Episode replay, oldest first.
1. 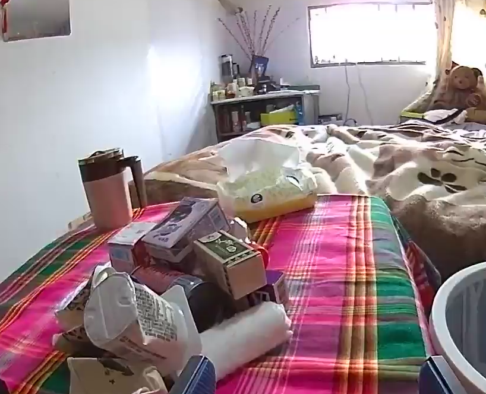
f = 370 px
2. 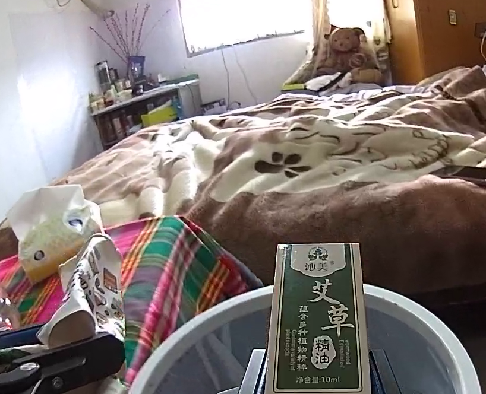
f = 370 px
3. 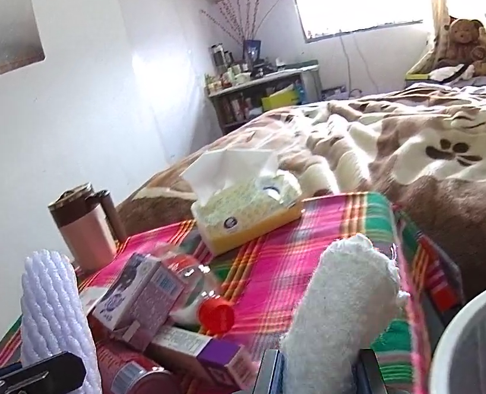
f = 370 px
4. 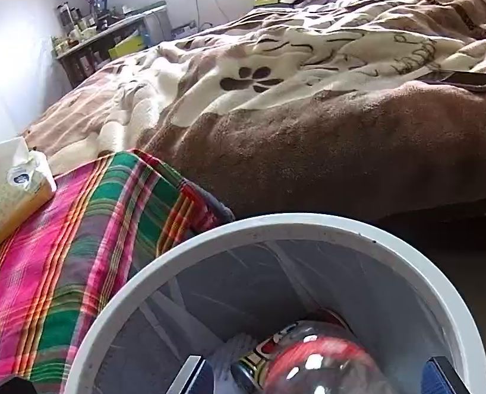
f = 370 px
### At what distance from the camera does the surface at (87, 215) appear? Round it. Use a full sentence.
Measured from the camera, the surface at (87, 215) is 0.4 metres away.

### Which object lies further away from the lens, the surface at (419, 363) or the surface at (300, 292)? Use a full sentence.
Of the surface at (419, 363) and the surface at (300, 292), the more distant from the viewpoint is the surface at (300, 292).

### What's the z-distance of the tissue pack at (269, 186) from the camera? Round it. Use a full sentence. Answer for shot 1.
The tissue pack at (269, 186) appears at a camera distance of 0.5 metres.

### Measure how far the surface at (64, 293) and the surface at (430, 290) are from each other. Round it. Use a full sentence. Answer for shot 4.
The Euclidean distance from the surface at (64, 293) to the surface at (430, 290) measures 0.3 metres.

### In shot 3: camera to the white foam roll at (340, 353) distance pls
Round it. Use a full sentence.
The white foam roll at (340, 353) lies at roughly 0.1 metres from the camera.

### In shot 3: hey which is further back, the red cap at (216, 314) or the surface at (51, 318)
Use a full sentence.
In terms of distance to the camera, between the red cap at (216, 314) and the surface at (51, 318) the larger belongs to the red cap at (216, 314).

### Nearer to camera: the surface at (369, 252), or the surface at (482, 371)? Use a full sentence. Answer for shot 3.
Between the surface at (369, 252) and the surface at (482, 371), the one that comes first in depth is the surface at (369, 252).

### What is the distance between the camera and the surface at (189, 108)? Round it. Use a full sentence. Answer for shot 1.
The distance from the camera to the surface at (189, 108) is 2.4 metres.

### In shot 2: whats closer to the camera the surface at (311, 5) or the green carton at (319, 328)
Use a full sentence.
The surface at (311, 5) and the green carton at (319, 328) differ in depth, and the closer of them is the green carton at (319, 328).

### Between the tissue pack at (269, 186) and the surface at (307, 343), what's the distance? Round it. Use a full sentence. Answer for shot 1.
The distance from the tissue pack at (269, 186) to the surface at (307, 343) is 0.3 metres.

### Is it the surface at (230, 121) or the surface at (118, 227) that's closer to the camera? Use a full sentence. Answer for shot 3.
From the camera's viewpoint, the closer of the surface at (230, 121) and the surface at (118, 227) is the surface at (118, 227).

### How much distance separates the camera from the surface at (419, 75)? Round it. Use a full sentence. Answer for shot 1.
Looking through the camera, the surface at (419, 75) is about 2.4 metres away.

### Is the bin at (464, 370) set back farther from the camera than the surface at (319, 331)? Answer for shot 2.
yes

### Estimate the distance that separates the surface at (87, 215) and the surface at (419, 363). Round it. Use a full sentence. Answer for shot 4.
The distance from the surface at (87, 215) to the surface at (419, 363) is 0.3 metres.

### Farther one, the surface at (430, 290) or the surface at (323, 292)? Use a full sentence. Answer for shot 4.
Of the two, the surface at (430, 290) and the surface at (323, 292), the farther is the surface at (323, 292).

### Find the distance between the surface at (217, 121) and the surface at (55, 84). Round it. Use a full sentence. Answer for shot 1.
The surface at (217, 121) and the surface at (55, 84) sit about 1.5 metres from each other.

